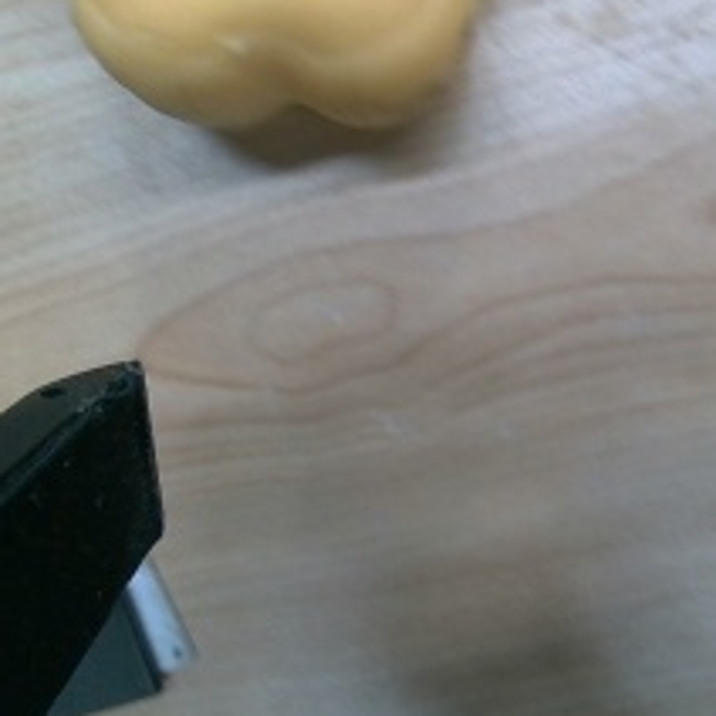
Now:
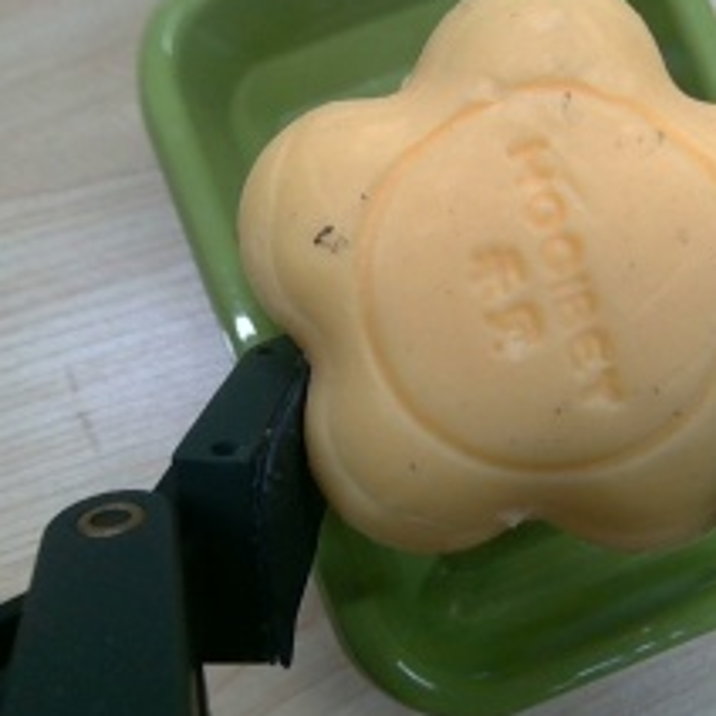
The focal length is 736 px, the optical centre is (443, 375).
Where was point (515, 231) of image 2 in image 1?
out of view
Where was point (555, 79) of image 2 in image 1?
out of view
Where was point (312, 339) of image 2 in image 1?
out of view
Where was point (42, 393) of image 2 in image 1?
out of view
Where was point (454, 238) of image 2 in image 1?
out of view
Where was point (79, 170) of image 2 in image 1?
out of view
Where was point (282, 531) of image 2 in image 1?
on the gripper
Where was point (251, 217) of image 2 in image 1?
moved
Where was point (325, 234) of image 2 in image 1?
moved
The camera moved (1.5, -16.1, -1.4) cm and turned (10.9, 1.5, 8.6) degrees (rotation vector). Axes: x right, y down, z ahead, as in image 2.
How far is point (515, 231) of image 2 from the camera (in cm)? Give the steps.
In image 1: out of view, so can't triangulate
Depth ≈ 6.7 cm
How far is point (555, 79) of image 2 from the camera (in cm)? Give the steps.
In image 1: out of view, so can't triangulate
Depth ≈ 6.7 cm
